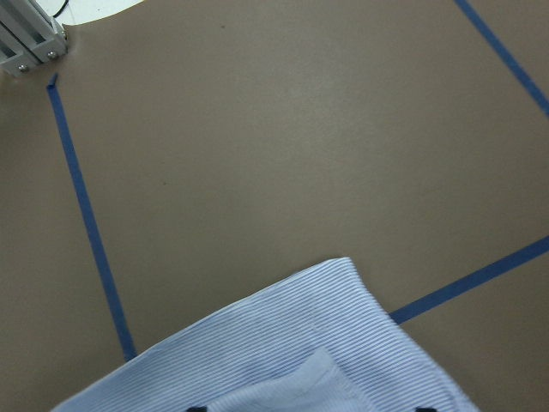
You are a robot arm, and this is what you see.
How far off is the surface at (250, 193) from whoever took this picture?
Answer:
34 cm.
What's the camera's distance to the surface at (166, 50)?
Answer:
41 cm.
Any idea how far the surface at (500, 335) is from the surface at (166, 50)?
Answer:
39 cm.
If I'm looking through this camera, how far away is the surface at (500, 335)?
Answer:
28 cm.
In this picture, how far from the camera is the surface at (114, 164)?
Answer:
37 cm.
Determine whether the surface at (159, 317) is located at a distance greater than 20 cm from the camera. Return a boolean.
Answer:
True
